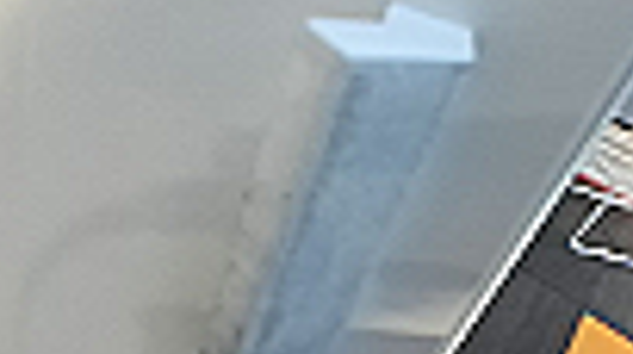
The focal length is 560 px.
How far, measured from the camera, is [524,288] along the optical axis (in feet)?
6.43

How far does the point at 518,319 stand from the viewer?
1821mm

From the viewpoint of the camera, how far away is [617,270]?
2.25 m

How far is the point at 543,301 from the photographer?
194.2 cm
